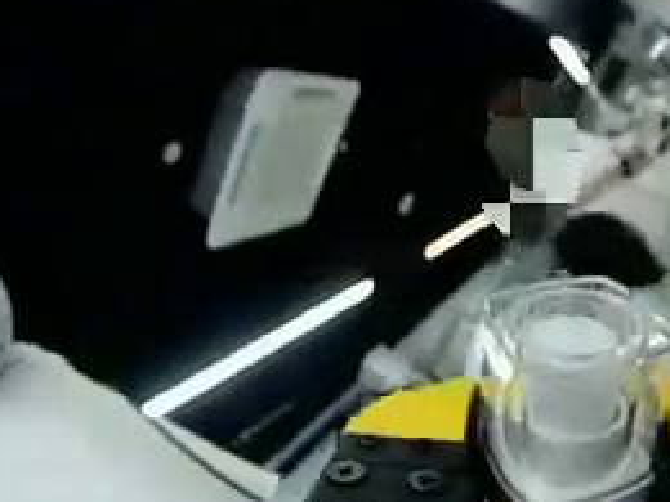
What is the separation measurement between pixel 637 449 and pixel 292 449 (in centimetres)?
536.9

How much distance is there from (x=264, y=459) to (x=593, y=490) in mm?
5521

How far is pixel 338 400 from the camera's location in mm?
4956

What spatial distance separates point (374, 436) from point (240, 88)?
2531mm

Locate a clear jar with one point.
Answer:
[570,387]

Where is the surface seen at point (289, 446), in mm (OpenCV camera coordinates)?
(-568, 1874, 5106)

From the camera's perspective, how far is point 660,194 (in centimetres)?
148.4

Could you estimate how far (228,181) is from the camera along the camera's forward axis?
8.783ft

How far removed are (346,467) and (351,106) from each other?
3030 mm

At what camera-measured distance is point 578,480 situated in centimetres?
9.3

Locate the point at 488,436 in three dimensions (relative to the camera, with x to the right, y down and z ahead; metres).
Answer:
(0.027, 0.038, 0.102)

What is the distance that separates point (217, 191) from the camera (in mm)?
2702

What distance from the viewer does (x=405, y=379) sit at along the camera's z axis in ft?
14.891

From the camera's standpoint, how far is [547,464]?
9.6cm

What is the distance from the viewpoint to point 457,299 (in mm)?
5410
